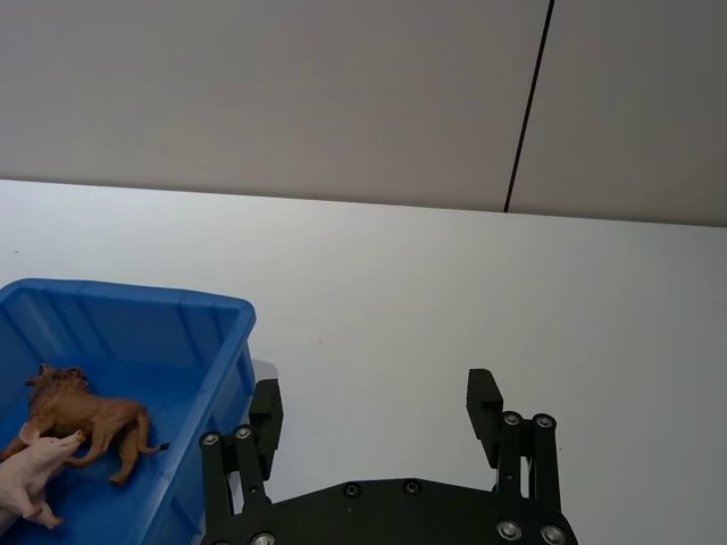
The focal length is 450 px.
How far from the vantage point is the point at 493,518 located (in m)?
0.10

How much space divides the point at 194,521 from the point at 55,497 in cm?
9.5

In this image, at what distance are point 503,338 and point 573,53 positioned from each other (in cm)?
26.3

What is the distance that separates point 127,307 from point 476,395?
0.803ft

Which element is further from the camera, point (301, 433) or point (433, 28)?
point (433, 28)

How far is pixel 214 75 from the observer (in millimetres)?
456

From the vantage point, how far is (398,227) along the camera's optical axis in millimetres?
480

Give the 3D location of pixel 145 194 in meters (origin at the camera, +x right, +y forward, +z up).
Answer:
(-0.258, 0.532, 0.094)

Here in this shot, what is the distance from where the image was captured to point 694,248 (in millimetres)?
451

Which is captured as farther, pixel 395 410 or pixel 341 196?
pixel 341 196

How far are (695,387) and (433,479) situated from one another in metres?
0.21

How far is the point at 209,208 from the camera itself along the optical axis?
0.51 meters

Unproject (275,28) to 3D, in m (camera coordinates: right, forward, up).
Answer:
(-0.082, 0.421, 0.232)

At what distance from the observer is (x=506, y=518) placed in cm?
10.4

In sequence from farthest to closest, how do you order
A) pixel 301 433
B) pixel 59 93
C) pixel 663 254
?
1. pixel 59 93
2. pixel 663 254
3. pixel 301 433

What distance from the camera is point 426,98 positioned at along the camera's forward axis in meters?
0.44

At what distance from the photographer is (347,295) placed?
1.324 feet

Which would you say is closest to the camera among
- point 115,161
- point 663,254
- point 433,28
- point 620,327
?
point 620,327

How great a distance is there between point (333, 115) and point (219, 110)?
0.12 metres

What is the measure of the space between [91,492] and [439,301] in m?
0.29

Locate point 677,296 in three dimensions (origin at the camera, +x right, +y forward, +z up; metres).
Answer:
(0.284, 0.399, -0.022)

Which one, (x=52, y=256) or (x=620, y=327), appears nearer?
(x=620, y=327)

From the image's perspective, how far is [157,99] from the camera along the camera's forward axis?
1.578 ft
